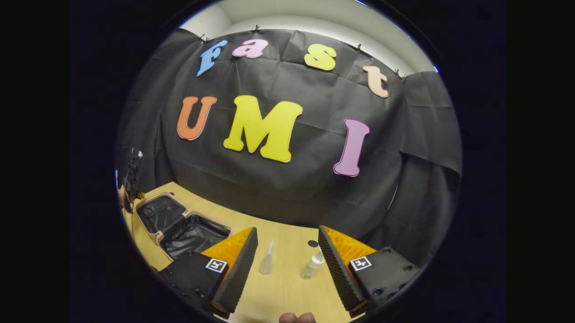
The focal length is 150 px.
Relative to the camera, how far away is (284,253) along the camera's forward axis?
0.534m

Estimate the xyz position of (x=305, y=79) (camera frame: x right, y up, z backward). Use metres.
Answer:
(0.103, 0.532, -0.727)

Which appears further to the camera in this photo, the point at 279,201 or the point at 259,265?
the point at 279,201

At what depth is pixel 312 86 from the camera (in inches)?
28.71

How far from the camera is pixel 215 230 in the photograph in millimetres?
558

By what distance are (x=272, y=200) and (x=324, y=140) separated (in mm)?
469

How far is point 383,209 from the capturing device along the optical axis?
2.705ft

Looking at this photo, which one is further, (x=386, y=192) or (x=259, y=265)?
(x=386, y=192)

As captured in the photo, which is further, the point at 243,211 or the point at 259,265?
the point at 243,211

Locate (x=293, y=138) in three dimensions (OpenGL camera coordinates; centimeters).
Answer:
(3.2, 13.8, -75.7)

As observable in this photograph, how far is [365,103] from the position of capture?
0.727 m

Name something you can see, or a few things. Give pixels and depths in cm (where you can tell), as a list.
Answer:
- slim tube [266,264]
- pump bottle [311,267]: 34.4 cm
- suitcase [182,225]

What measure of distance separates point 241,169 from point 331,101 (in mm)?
650

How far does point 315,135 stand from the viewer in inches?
29.39

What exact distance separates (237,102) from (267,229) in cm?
81.9

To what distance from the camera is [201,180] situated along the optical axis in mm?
842

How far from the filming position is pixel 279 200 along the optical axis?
32.15 inches

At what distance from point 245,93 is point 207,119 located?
0.293 metres
